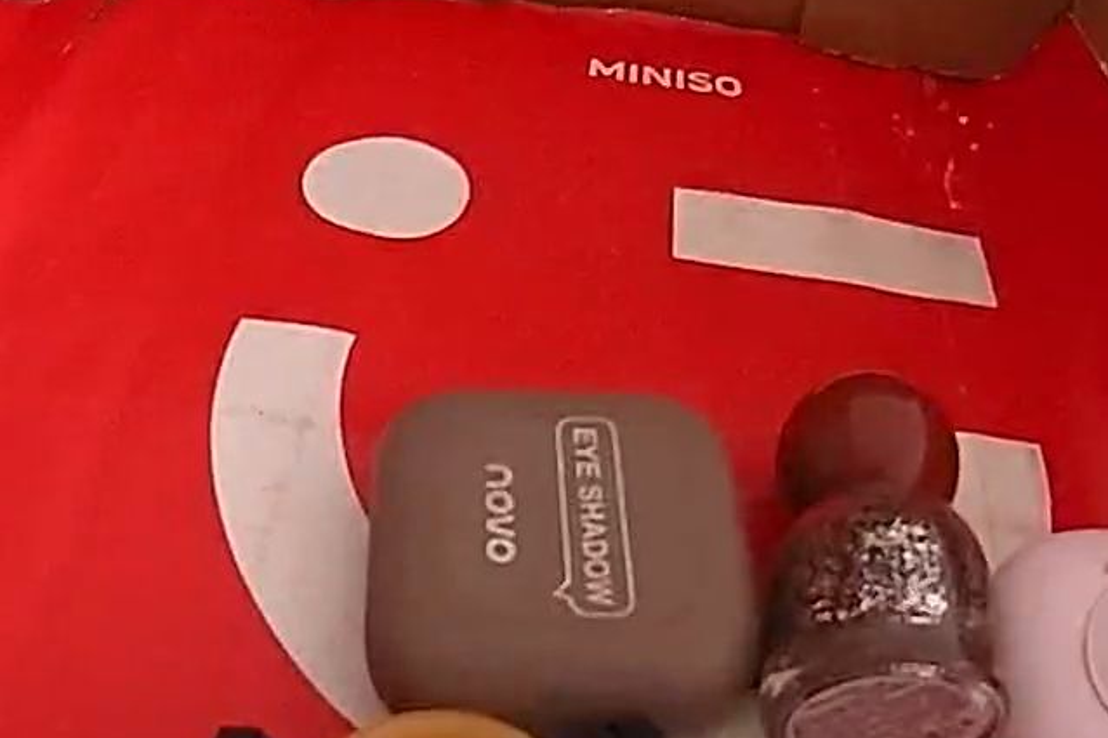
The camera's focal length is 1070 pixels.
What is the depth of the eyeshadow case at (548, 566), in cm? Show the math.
Physical size ≈ 4.7 cm
Opposite edges: (365, 566), (751, 566)
Size in the image = 751 - 365 = 386 px
Distance from the camera = focal length * physical size / size in the image = 1070 * 4.7 / 386 = 13.0 cm
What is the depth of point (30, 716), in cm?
13.3
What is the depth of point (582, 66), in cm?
22.7
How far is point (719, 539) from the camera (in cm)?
12.9
